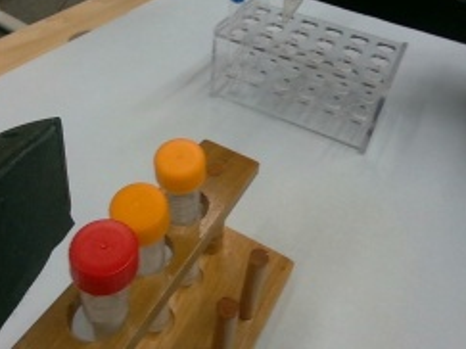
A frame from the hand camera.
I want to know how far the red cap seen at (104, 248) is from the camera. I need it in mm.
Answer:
~126 mm
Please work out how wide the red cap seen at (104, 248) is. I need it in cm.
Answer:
~2.0 cm
